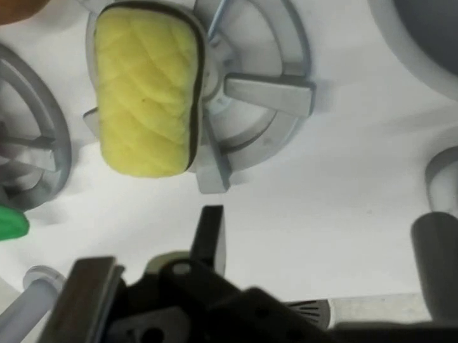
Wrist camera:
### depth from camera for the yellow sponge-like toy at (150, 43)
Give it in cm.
23

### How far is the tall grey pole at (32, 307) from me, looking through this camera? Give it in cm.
39

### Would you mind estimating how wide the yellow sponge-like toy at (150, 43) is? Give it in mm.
53

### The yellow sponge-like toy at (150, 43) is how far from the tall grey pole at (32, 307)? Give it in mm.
274

